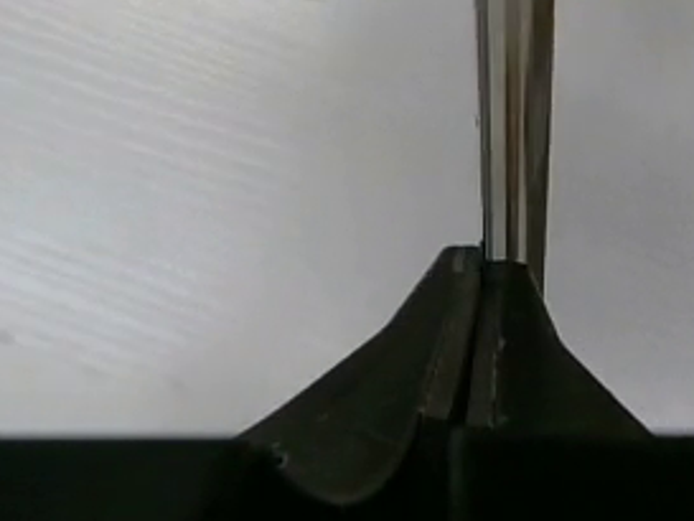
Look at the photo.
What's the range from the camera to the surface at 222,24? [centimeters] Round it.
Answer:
28 cm
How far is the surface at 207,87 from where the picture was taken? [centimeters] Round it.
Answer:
29 cm
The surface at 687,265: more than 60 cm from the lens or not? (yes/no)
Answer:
No
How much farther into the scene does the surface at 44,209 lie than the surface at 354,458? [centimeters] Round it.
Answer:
22 cm
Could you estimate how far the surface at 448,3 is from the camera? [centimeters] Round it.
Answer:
28 cm
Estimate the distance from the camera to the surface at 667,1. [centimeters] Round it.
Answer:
27 cm
